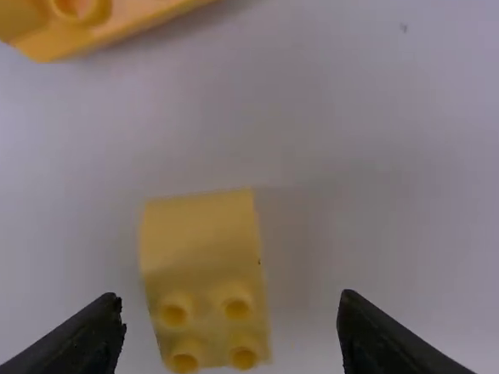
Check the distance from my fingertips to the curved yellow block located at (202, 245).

27 mm

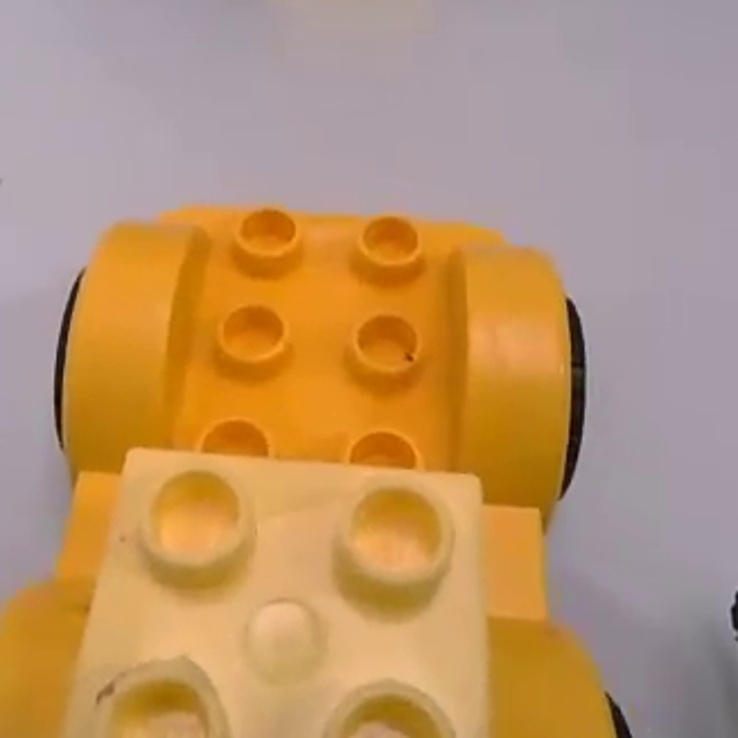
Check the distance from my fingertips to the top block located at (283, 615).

27 mm

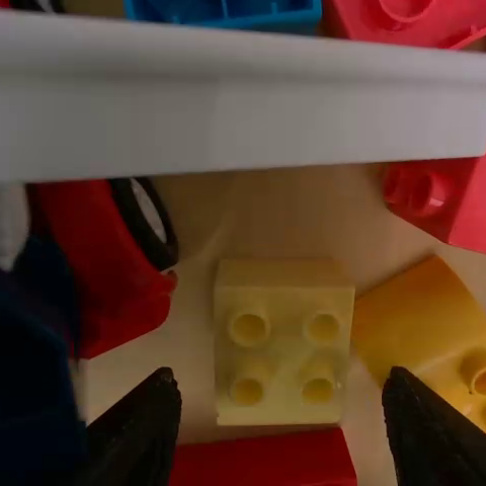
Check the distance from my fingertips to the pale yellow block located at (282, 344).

12 mm

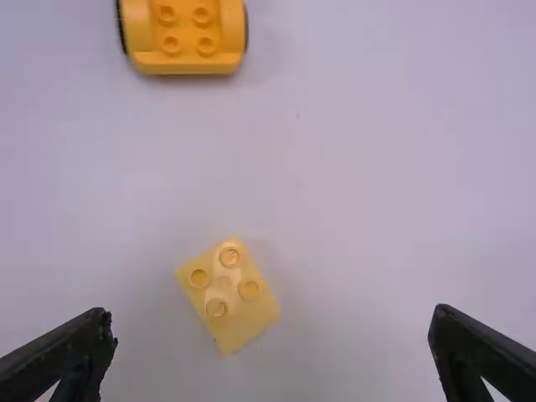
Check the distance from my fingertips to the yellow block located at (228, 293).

51 mm

